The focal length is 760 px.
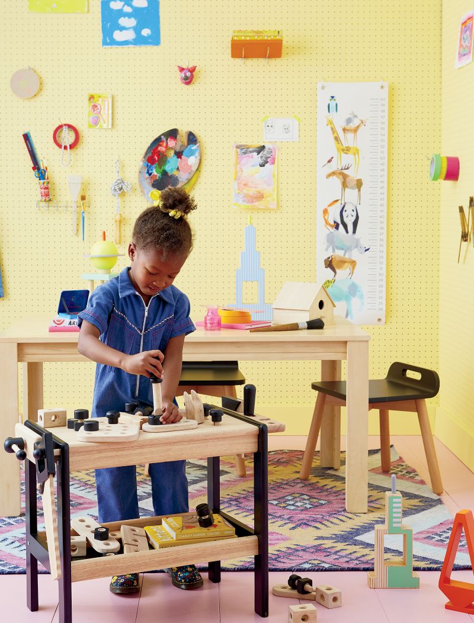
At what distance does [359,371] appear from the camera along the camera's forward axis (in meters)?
2.98

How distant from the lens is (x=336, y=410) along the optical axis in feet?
11.8

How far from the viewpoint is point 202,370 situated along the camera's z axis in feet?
11.7

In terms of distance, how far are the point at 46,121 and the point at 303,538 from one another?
2651 mm

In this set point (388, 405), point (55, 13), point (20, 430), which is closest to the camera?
point (20, 430)

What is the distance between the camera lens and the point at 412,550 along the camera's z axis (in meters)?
2.48

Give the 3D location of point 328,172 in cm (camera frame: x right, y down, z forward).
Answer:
(50, -77, 416)

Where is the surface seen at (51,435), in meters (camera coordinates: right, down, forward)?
(-0.44, 0.29, 1.78)

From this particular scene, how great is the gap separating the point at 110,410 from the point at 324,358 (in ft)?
3.36

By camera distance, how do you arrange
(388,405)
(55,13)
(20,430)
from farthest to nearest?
(55,13)
(388,405)
(20,430)

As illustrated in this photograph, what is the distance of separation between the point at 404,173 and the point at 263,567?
2693mm

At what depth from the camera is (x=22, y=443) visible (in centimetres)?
193

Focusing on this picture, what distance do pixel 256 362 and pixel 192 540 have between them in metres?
2.23

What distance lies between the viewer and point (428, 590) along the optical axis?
2311 millimetres

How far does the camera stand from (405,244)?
422cm

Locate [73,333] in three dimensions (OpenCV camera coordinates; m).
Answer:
(-0.65, 0.09, 3.02)

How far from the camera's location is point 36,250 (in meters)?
4.19

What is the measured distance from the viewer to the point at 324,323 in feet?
10.8

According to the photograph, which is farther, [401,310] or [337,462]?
[401,310]

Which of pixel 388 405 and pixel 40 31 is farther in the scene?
pixel 40 31

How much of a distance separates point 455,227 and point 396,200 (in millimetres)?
417

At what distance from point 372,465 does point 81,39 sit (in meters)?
2.70

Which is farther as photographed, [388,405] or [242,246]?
[242,246]
